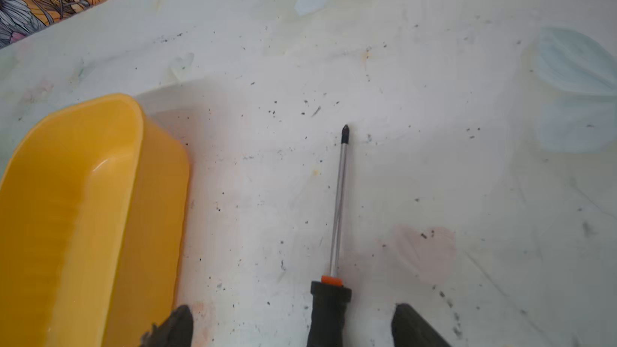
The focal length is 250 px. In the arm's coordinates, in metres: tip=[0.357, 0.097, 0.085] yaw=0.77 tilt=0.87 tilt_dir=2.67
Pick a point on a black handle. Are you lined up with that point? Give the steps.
Black handle: pixel (329, 325)
Going straight down, the gripper lands at: (334, 294)
Gap right in the picture: about -0.003 m
Gap up in the picture: about -0.016 m
Picture right, in the arm's axes = (cos(yaw), sin(yaw)) = (cos(0.77), sin(0.77)) = (0.718, 0.696)
Picture up, in the arm's axes = (-sin(yaw), cos(yaw)) = (-0.696, 0.718)
Move = gap right * picture right + gap up * picture up = -0.003 * (0.718, 0.696) + (-0.016) * (-0.696, 0.718) = (0.009, -0.014) m
New position = tip + move = (0.357, 0.097) + (0.009, -0.014) = (0.366, 0.083) m
Length of the move = sqrt(0.009^2 + (-0.014)^2) = 0.017 m
Lined up (within 0.02 m)? 0.017 < 0.02, so yes
